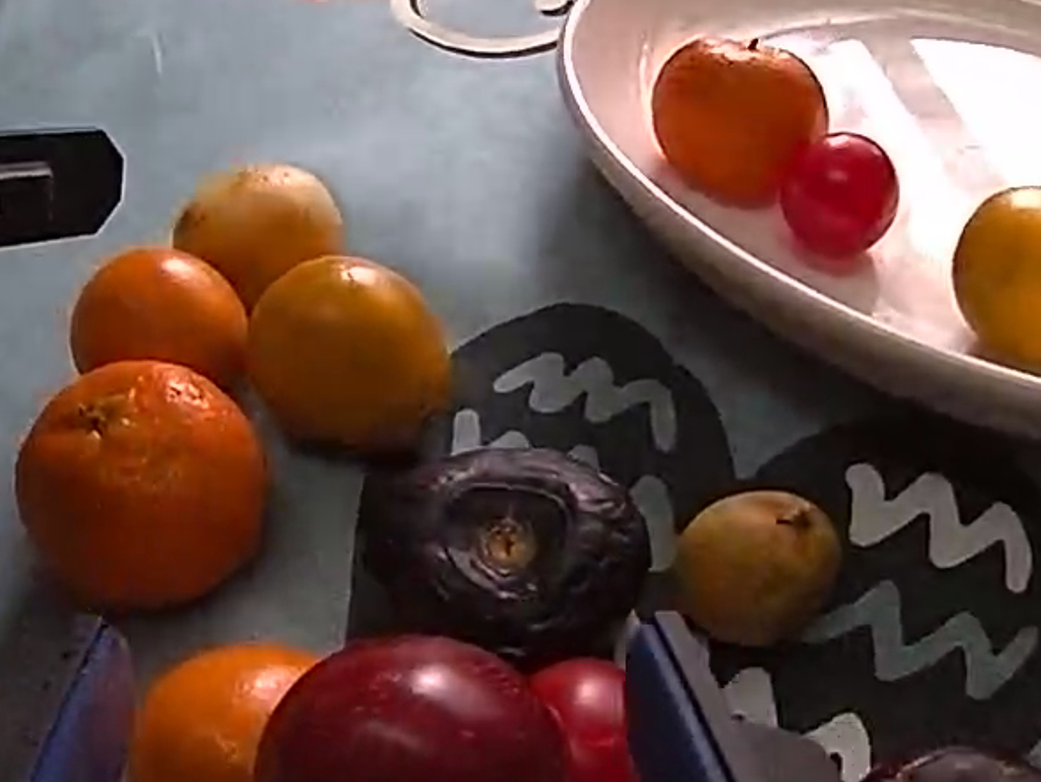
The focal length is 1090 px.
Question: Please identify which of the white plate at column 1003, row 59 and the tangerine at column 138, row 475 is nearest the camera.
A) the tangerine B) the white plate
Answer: A) the tangerine

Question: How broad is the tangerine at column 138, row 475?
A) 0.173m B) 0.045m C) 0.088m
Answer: B) 0.045m

